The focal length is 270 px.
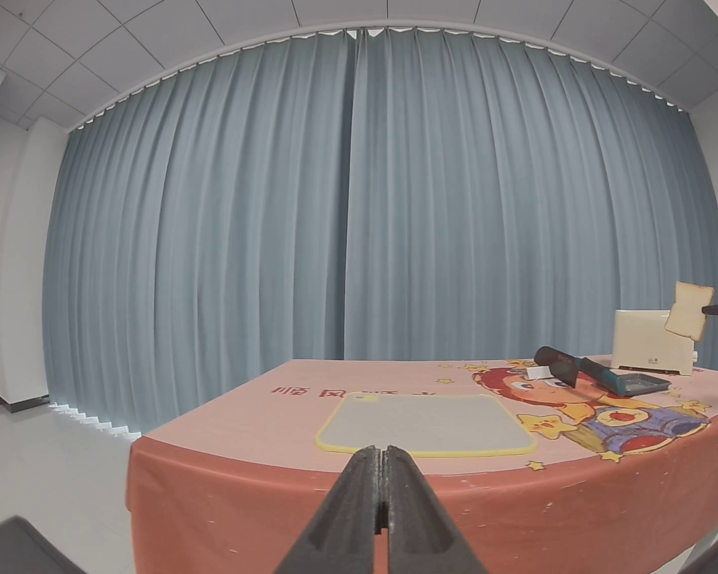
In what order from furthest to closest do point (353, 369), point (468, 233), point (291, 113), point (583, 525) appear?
1. point (291, 113)
2. point (468, 233)
3. point (353, 369)
4. point (583, 525)

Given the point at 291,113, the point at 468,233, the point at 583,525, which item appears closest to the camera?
the point at 583,525

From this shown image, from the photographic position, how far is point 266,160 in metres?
1.40

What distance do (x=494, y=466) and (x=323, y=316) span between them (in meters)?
1.10

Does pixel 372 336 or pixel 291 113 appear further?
pixel 291 113

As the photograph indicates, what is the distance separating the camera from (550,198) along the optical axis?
124.9 centimetres

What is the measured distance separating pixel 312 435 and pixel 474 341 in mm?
1115

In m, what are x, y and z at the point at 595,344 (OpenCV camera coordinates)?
(1.332, 0.289, 1.151)

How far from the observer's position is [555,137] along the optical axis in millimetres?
1265

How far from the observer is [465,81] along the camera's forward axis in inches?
53.50

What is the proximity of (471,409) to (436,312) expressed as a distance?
0.92m

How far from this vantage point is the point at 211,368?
4.438 ft

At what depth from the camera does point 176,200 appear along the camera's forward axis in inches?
57.35

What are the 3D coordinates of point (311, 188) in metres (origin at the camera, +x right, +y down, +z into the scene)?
(-0.248, -0.513, 1.353)

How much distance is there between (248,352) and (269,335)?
0.535 ft

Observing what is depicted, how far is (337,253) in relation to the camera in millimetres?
1312

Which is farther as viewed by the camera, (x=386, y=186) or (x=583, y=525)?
(x=386, y=186)

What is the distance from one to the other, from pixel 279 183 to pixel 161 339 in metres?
1.16

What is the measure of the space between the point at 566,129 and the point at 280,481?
2.08m

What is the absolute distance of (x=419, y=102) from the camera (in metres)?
1.36

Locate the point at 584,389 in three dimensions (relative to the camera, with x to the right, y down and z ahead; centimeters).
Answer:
(42.9, 18.5, 38.1)

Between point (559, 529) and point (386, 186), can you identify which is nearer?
point (559, 529)

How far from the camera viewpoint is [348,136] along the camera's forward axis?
136.3 cm
